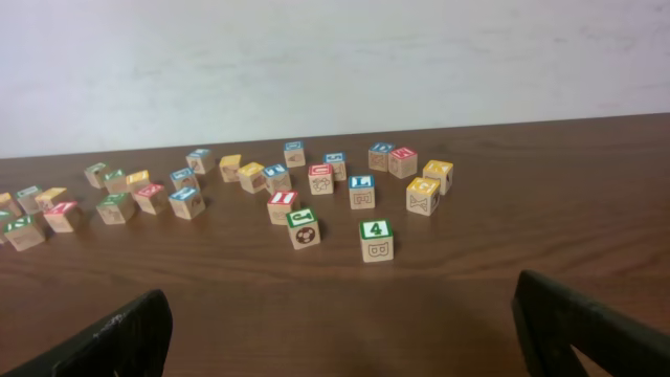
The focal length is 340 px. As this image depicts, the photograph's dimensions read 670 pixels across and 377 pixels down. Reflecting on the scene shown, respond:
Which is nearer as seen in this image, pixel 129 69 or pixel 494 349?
pixel 494 349

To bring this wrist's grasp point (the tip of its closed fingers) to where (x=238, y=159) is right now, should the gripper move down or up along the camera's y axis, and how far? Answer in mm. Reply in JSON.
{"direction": "up", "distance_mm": 76}

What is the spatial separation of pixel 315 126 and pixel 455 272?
1.269 ft

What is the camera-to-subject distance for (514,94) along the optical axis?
560 millimetres

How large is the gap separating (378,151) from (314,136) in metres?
0.182

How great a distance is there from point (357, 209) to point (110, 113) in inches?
20.94

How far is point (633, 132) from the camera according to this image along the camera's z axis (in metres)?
0.512

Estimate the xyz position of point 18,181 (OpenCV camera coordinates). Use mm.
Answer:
(-564, -9, 606)

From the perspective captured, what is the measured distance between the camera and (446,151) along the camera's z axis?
52.5 centimetres

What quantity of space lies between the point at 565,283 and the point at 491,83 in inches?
14.54

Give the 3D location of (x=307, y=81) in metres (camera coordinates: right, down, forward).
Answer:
(-0.042, -0.180, 0.578)

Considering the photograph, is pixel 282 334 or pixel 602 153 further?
pixel 602 153

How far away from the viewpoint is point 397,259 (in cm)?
34.0

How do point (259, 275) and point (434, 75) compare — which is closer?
point (259, 275)

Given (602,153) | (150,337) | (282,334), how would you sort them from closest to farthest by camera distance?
1. (150,337)
2. (282,334)
3. (602,153)

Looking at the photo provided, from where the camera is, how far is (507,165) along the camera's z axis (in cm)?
47.0

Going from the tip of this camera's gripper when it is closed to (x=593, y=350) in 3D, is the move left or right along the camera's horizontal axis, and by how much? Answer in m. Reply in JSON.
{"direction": "right", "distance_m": 0.052}

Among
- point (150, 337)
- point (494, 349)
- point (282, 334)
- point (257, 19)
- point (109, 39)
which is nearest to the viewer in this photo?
point (150, 337)

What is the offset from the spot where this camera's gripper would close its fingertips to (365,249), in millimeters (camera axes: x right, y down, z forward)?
(34, 27, 238)

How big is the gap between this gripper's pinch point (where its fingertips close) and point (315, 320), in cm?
21.0

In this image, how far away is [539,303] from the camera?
0.270 feet

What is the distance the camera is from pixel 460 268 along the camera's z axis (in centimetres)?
32.0

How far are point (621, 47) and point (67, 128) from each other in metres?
0.980

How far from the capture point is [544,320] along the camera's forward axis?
0.264 ft

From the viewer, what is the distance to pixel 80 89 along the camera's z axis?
0.622m

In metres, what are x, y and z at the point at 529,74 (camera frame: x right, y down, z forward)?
(0.318, -0.180, 0.543)

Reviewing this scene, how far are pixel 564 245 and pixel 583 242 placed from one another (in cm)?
1.9
